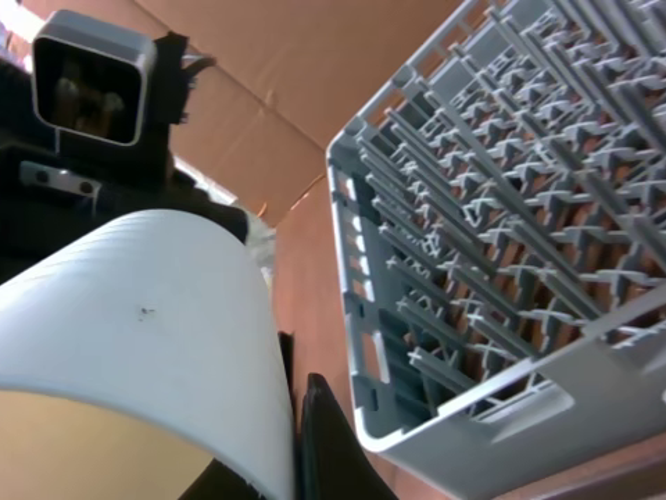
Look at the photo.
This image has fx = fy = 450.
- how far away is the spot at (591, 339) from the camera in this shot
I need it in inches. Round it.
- 10 inches
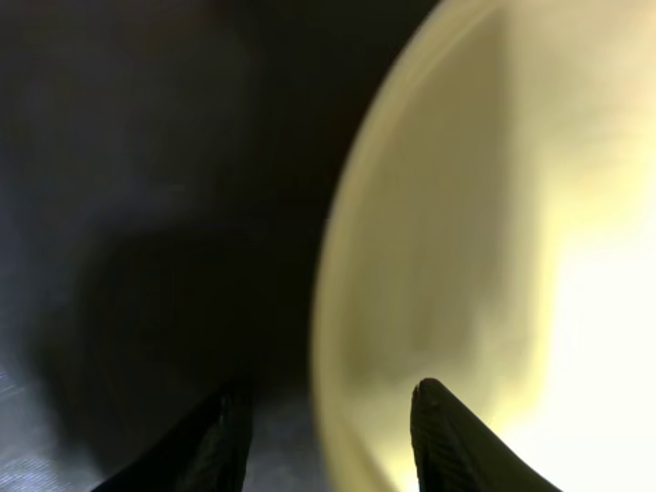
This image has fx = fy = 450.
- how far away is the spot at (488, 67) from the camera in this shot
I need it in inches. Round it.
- 4 inches
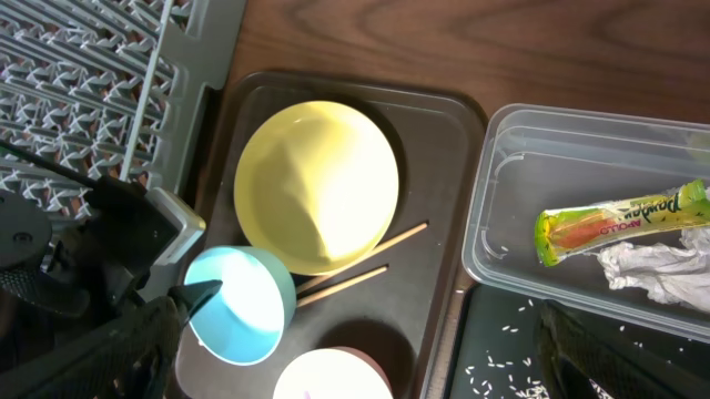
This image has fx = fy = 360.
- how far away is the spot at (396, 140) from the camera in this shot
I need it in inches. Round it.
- 15 inches
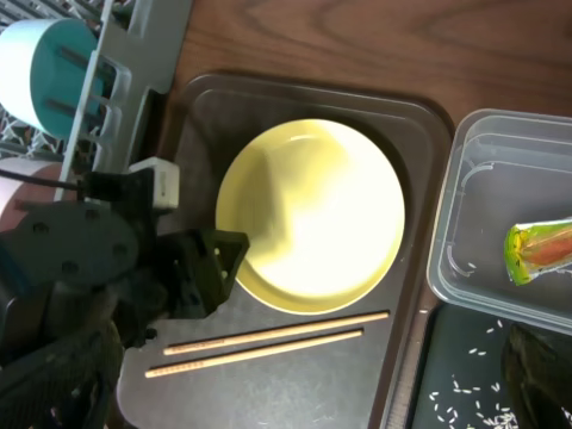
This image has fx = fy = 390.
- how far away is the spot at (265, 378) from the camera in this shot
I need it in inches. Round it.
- 15 inches
